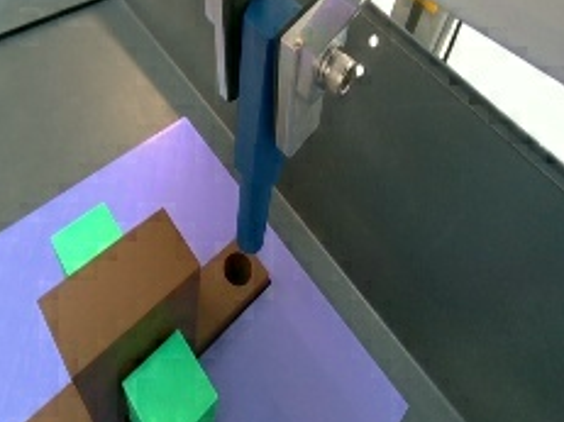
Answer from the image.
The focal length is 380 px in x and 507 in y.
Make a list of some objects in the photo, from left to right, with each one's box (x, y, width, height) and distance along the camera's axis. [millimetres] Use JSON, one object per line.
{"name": "green block", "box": [51, 202, 71, 74], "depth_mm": 191}
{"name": "brown block with holes", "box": [195, 244, 76, 110], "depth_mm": 264}

